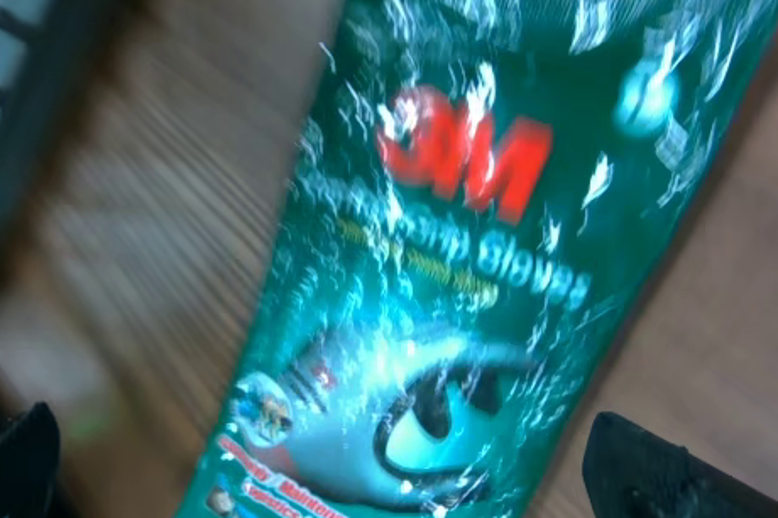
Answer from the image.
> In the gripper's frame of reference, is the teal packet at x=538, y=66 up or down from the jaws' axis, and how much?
Up by 47 mm.
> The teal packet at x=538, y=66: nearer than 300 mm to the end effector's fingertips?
Yes.
